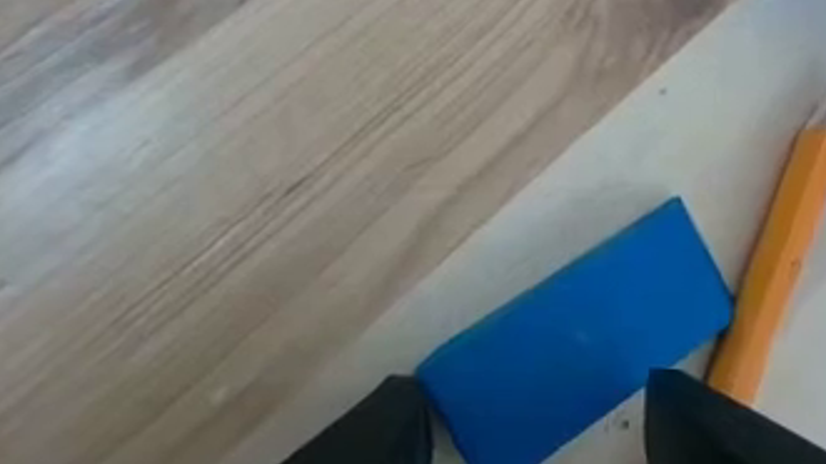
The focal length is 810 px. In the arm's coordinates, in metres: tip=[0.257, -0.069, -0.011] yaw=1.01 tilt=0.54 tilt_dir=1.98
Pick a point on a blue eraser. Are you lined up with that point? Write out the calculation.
Blue eraser: pixel (530, 375)
Spot straight below the gripper: (531, 407)
Error right in the picture ≈ 0.000 m
Error up in the picture ≈ 0.004 m
Picture right, in the arm's axes = (cos(yaw), sin(yaw)) = (cos(1.01), sin(1.01)) = (0.532, 0.847)
Picture up, in the arm's axes = (-sin(yaw), cos(yaw)) = (-0.847, 0.532)
Move = error right × picture right + error up × picture up = 0.000 × (0.532, 0.847) + 0.004 × (-0.847, 0.532) = (-0.003, 0.002) m
Target = tip + move = (0.257, -0.069) + (-0.003, 0.002) = (0.254, -0.067) m
Length of the move = √((-0.003)² + 0.002²) = 0.004 m
Lined up (within 0.02 m)? 0.004 < 0.02, so yes
